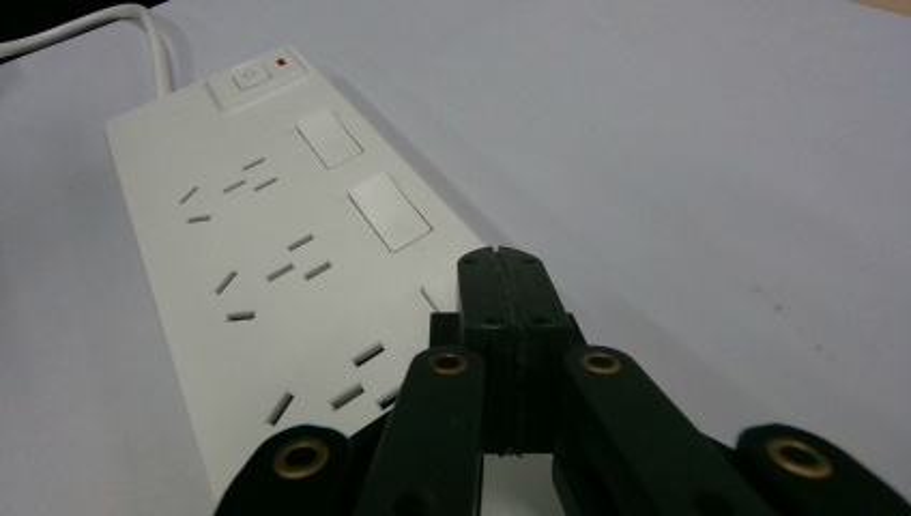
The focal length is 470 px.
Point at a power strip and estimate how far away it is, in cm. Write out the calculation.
Position in the image: (301, 239)
Edges: (160, 309), (432, 191)
Size in pixels = √((432 - 160)² + (309 - 191)²) = 296 px
Real size ≈ 8.3 cm
Depth = focal length × real size / size in pixels = 470 × 8.3 / 296 = 13.2 cm
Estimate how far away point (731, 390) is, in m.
0.12
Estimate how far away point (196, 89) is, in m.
0.19
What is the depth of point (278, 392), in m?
0.11
